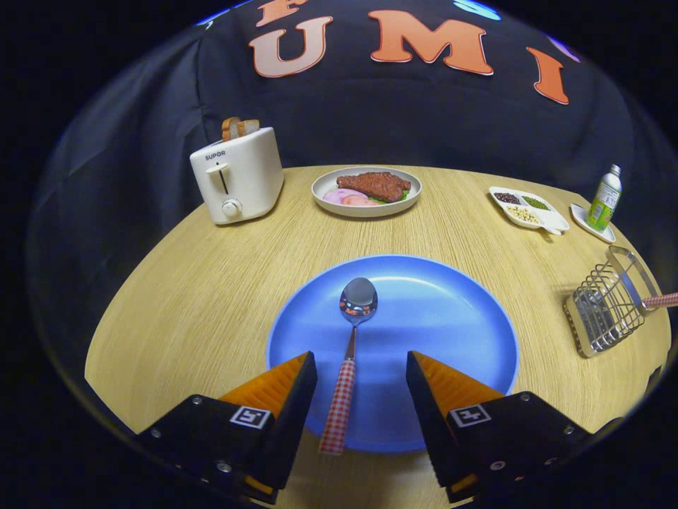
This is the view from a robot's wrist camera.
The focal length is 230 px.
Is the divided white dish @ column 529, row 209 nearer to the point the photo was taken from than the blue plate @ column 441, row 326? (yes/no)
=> No
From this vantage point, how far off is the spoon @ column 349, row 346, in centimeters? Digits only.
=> 16.7
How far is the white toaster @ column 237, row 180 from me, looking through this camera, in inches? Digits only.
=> 13.0
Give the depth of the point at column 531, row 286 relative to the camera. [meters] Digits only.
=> 0.205
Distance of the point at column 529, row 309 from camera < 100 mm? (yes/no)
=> No
